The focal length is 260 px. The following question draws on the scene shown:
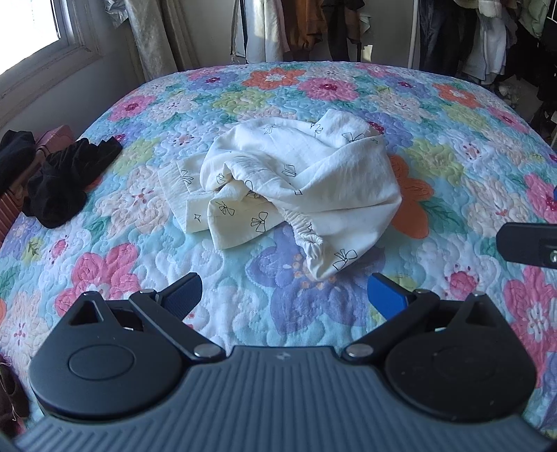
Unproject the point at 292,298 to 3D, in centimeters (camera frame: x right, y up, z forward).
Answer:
(1.1, -8.6, 26.2)

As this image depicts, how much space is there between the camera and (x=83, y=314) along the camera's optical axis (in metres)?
0.072

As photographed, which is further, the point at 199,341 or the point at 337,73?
the point at 337,73

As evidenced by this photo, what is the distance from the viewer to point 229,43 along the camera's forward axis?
1.241m

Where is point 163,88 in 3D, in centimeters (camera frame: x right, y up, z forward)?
(-39.3, 42.2, 72.9)

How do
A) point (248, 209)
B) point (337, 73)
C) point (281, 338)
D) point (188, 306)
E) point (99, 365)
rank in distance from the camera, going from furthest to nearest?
point (337, 73) → point (248, 209) → point (281, 338) → point (188, 306) → point (99, 365)

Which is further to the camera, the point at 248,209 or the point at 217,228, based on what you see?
the point at 248,209

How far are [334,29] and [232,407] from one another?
1.241 m

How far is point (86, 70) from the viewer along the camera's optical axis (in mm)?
824

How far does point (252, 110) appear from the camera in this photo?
1.811 ft

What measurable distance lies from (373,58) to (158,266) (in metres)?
1.542

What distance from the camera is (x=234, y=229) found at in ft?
1.011

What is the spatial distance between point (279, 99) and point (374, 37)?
1082mm

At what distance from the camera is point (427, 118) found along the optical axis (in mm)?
508

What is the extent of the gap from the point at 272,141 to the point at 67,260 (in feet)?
1.211

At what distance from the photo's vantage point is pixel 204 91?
65.4 cm

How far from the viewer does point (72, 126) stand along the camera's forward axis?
80.9 cm

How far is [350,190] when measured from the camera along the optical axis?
0.895 feet

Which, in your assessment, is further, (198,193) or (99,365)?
(198,193)

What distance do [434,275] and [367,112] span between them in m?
0.386

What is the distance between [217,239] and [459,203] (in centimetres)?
35.3

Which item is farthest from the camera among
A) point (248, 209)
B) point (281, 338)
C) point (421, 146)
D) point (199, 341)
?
point (421, 146)

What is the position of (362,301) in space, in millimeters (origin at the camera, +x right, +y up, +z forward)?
(86, -92, 256)
